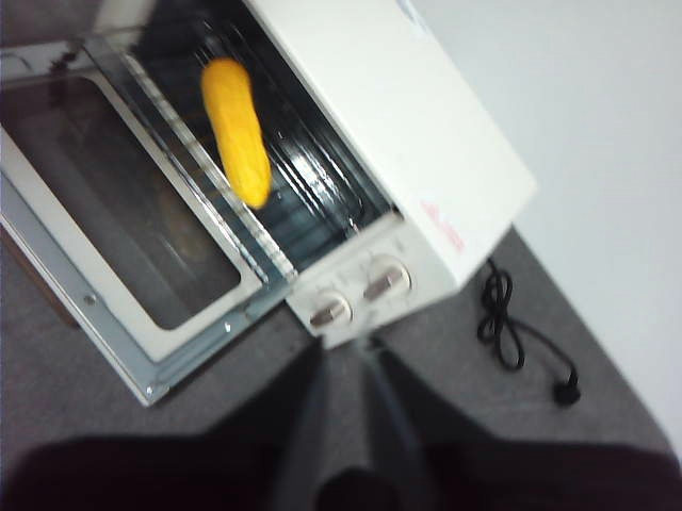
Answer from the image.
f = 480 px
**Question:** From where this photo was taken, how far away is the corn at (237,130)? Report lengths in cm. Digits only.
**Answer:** 39

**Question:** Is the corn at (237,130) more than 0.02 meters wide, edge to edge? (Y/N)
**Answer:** Y.

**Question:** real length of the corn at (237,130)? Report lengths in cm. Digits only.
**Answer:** 13

